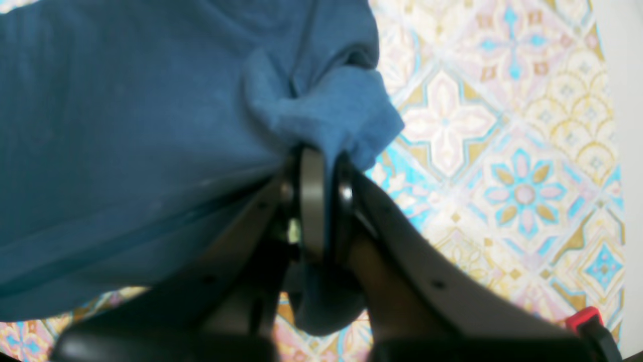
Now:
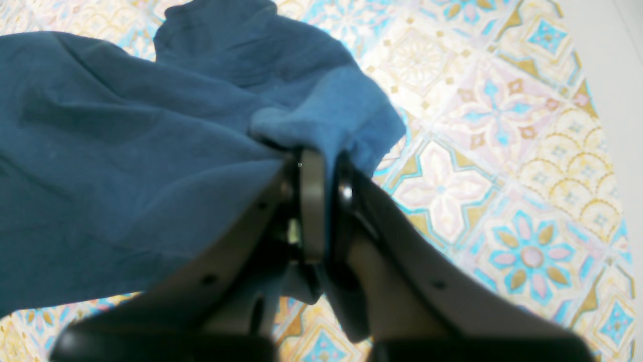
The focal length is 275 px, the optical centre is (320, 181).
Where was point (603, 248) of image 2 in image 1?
[595, 190]
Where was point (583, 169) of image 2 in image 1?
[586, 111]
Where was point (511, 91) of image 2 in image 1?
[530, 22]
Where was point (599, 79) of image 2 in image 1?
[618, 18]
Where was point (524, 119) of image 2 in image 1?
[539, 54]
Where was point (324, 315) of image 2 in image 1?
hidden
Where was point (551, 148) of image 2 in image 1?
[560, 86]
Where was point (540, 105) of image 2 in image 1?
[556, 41]
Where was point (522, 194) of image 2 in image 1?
[525, 132]
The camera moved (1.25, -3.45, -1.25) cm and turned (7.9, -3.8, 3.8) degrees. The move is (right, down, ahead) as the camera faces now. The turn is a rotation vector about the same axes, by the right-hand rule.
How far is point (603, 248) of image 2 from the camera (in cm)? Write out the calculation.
Match in image 1: (595, 190)
Lens distortion: small
With the camera's turn undone = (595, 190) rotated by (-7.9, 3.8, -3.8) degrees = (639, 210)
Disparity in y = 210 - 248 = -38 px
Pixels from centre = 210 - 181 = 29 px
Depth = (focal length * move down - pixels from centre * move ahead) / disparity = (275 * (-3.45) - 29 * (-1.25)) / (-38) = (-948.75 - (-36.25)) / (-38) = -912.5 / (-38) = 24.0 cm
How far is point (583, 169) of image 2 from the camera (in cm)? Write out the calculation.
Match in image 1: (586, 111)
Lens distortion: small
With the camera's turn undone = (586, 111) rotated by (-7.9, 3.8, -3.8) degrees = (610, 128)
Disparity in y = 128 - 169 = -41 px
Pixels from centre = 128 - 181 = -53 px
Depth = (focal length * move down - pixels from centre * move ahead) / disparity = (275 * (-3.45) - (-53) * (-1.25)) / (-41) = (-948.75 - 66.25) / (-41) = -1015 / (-41) = 24.8 cm
